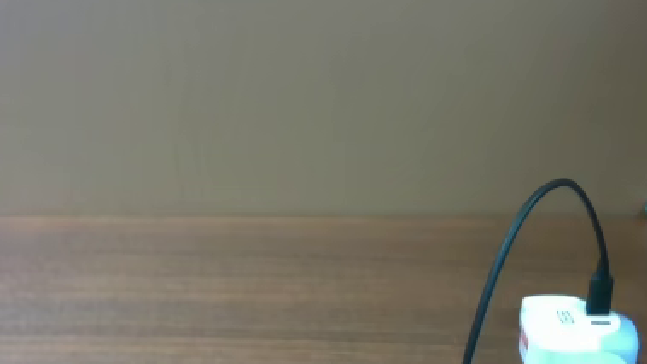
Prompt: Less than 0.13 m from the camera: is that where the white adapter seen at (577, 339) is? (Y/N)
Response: N

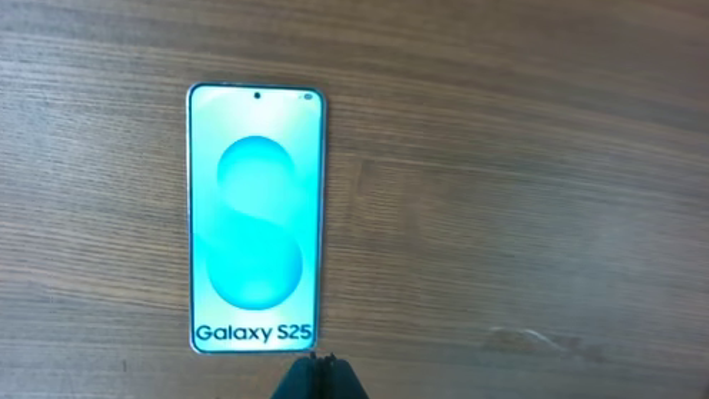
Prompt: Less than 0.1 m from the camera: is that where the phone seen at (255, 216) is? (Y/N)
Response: N

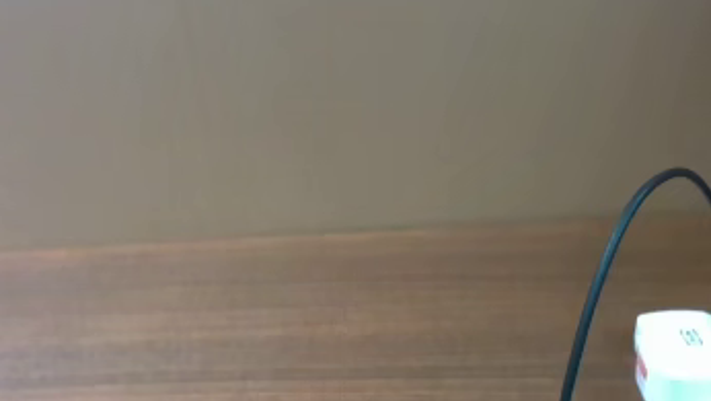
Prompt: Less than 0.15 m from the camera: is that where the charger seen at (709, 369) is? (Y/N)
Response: N

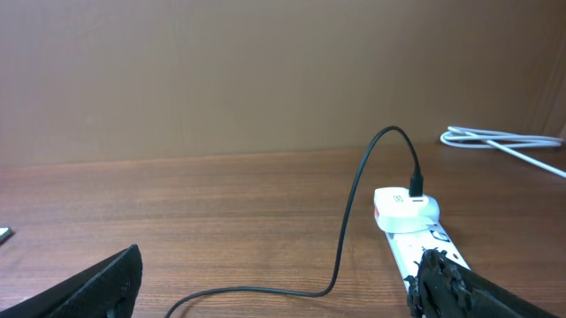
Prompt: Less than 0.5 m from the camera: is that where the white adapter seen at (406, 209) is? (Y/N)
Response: Y

